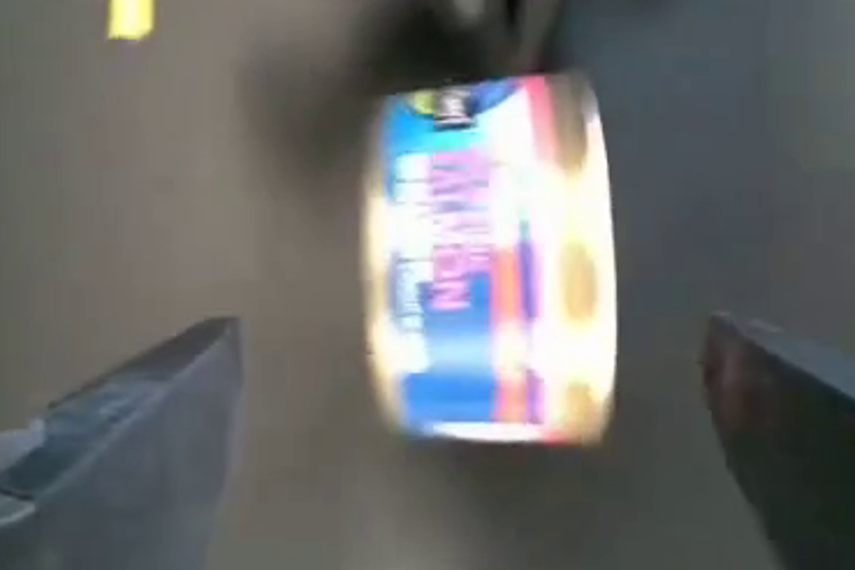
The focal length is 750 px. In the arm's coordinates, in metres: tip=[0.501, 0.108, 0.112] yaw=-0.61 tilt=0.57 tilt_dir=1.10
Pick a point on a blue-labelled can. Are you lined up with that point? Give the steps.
Blue-labelled can: pixel (492, 276)
Where the gripper would land: (478, 353)
Gap right in the picture ≈ 0.003 m
Gap up in the picture ≈ 0.015 m
Picture right, in the arm's axes = (cos(yaw), sin(yaw)) = (cos(-0.61), sin(-0.61)) = (0.820, -0.573)
Picture up, in the arm's axes = (-sin(yaw), cos(yaw)) = (0.573, 0.820)
Move = gap right × picture right + gap up × picture up = 0.003 × (0.820, -0.573) + 0.015 × (0.573, 0.820) = (0.011, 0.011) m
New position = tip + move = (0.501, 0.108) + (0.011, 0.011) = (0.512, 0.119) m
Distance to move = √(0.011² + 0.011²) = 0.016 m
Lined up (within 0.02 m)? 0.016 < 0.02, so yes
